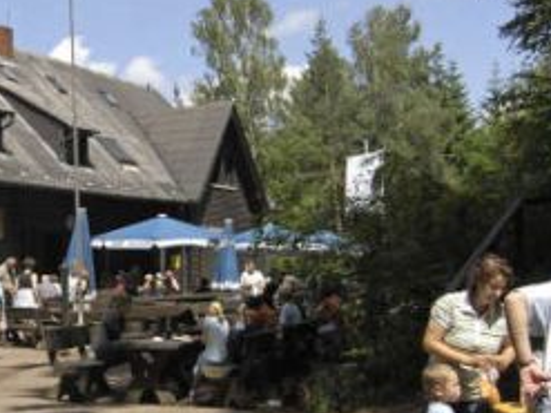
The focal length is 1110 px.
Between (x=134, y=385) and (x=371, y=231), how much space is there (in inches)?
131

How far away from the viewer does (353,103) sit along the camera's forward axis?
59891 millimetres

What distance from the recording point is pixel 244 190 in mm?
39241

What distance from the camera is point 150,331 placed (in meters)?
15.8

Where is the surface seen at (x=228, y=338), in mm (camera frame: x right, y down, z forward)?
(-508, 1396, 11869)

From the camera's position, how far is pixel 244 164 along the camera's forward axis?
38.9 m

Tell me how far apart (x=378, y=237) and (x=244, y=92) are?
42.2 m

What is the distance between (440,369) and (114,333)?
714 cm

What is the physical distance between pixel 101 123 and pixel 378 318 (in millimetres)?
22035

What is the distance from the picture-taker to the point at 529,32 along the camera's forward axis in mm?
17785

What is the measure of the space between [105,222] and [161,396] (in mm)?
18919

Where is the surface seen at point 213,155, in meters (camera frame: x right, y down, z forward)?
(-1.95, -1.59, 34.48)

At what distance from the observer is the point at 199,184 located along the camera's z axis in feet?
111

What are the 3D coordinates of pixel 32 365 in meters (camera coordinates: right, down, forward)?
(-3.69, 2.42, 16.63)

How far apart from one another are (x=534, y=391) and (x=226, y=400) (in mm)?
7231

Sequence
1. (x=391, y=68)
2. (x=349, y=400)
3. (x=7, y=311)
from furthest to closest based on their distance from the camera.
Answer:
(x=391, y=68)
(x=7, y=311)
(x=349, y=400)

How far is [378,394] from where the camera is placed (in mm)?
11380

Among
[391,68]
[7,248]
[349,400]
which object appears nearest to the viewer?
[349,400]

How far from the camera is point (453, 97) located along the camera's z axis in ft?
195

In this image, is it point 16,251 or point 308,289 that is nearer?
point 308,289

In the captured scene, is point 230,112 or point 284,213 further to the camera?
point 230,112

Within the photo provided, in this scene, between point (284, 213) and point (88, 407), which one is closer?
point (88, 407)

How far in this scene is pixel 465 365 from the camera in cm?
608
